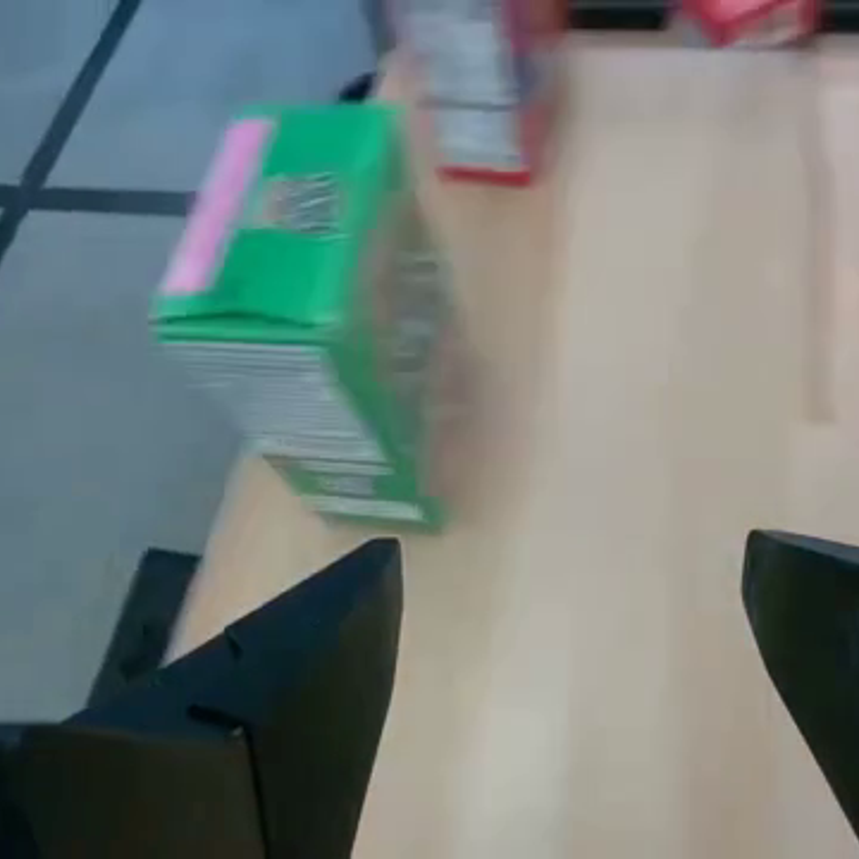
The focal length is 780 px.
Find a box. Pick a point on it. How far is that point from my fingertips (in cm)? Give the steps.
Where the fingertips would meet: at (571, 573), depth ≈ 11.0 cm
Box: at (304, 309), depth ≈ 16.3 cm
Ahead = object depth − fingertip depth = 16.3 − 11.0 = 5.3 cm
Right of the fingertips ≈ -5.1 cm
Down from the fingertips ≈ -4.6 cm
Total distance = √(ahead² + right² + down²) = √(5.3² + (-5.1)² + (-4.6)²) = 8.7 cm
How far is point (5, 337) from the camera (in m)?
1.626
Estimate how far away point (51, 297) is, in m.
1.666
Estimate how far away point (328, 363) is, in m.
0.168
